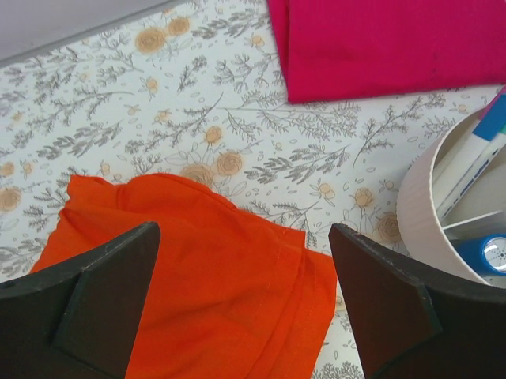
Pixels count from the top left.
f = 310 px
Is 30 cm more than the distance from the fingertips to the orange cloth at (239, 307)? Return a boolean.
True
